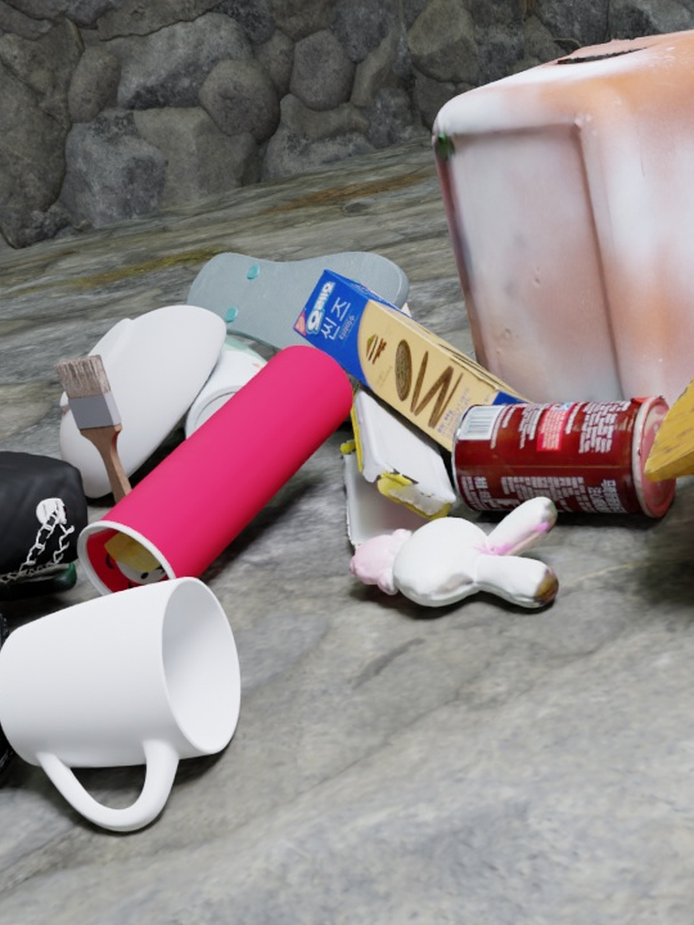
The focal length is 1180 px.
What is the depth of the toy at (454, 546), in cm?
65.4
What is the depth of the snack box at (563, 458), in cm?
72.0
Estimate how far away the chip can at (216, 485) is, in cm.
76.1
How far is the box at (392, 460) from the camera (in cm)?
81.0
